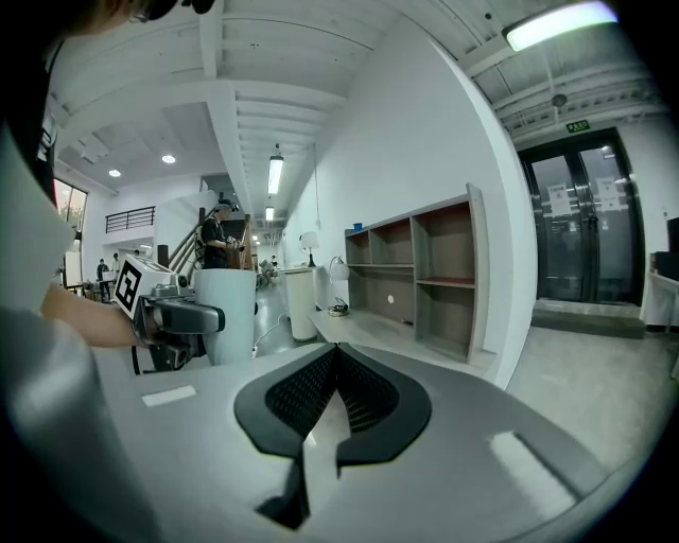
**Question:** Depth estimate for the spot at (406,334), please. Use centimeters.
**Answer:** Approx. 71 cm

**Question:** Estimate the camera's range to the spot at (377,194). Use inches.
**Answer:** Approx. 39 in

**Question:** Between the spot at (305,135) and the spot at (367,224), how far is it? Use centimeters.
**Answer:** Approx. 183 cm

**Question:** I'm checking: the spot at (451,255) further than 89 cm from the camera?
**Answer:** No

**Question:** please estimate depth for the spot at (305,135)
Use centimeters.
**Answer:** Approx. 184 cm

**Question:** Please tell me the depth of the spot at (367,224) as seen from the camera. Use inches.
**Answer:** Approx. 45 in

